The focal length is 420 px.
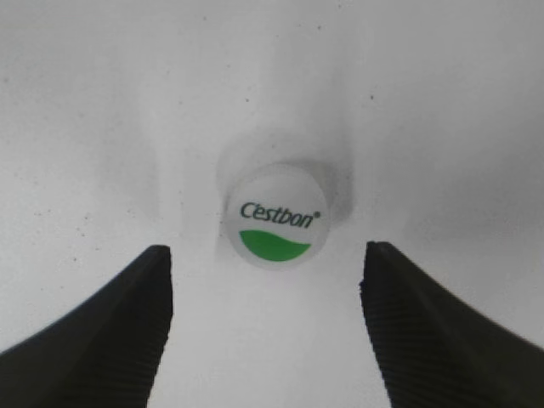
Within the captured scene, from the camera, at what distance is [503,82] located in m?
0.111

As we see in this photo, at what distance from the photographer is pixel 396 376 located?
0.320 ft

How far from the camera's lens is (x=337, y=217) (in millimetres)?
124

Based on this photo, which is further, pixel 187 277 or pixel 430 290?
pixel 187 277

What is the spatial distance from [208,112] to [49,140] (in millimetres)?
47

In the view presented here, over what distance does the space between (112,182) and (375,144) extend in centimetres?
7.7

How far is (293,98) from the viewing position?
0.114 metres

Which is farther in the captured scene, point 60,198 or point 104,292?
point 60,198

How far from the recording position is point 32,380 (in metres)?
0.061

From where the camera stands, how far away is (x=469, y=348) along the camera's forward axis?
0.231ft

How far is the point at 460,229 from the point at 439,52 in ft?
0.167

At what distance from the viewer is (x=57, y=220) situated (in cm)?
12.8

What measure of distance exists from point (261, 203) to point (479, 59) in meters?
0.068

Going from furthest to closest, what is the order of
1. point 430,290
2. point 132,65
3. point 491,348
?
point 132,65 → point 430,290 → point 491,348

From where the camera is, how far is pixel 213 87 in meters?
0.114

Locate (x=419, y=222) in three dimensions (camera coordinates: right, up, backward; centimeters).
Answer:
(4.3, -1.0, -12.4)

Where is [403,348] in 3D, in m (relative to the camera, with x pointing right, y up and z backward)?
(0.028, -0.035, -0.093)

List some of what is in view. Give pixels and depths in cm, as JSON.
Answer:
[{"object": "cap", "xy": [273, 214], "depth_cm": 11.3}]
